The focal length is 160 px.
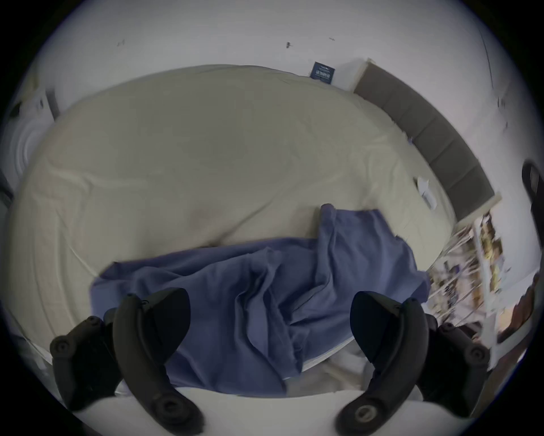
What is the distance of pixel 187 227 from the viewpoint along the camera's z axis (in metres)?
0.163

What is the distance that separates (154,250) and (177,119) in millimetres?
254

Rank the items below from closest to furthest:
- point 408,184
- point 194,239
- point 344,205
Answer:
point 194,239 → point 344,205 → point 408,184

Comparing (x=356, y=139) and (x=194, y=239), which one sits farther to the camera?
(x=356, y=139)

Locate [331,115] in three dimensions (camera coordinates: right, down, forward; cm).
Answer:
(18.8, -32.8, 42.0)

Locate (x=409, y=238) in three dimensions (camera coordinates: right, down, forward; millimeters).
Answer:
(317, 45, 281)

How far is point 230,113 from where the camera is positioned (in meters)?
0.283

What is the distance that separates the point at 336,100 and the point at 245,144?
0.576 m

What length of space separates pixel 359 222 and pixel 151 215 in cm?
30.0

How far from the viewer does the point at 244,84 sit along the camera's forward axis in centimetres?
39.3

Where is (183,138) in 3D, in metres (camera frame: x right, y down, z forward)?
(-0.148, -0.134, 0.220)

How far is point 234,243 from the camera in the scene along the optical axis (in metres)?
0.173

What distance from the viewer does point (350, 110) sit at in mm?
513

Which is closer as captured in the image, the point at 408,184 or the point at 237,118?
the point at 237,118

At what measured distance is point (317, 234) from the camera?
20.9 centimetres

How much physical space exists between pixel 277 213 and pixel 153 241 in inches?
6.03

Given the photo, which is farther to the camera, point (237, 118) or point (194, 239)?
point (237, 118)

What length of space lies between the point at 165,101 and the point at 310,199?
1.351 ft

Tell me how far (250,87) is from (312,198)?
1.407 feet

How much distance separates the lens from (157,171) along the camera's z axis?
0.180m

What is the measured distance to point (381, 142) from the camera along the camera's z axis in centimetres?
44.6

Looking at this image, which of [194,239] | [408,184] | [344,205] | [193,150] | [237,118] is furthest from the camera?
[408,184]

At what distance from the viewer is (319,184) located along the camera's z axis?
25.1 centimetres
